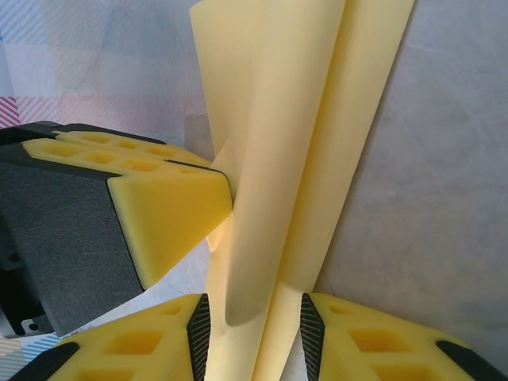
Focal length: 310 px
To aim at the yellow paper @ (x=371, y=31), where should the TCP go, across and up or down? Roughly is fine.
right 0.02 metres, up 0.07 metres
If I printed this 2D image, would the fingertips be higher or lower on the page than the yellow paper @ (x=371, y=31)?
lower
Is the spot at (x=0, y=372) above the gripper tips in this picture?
no
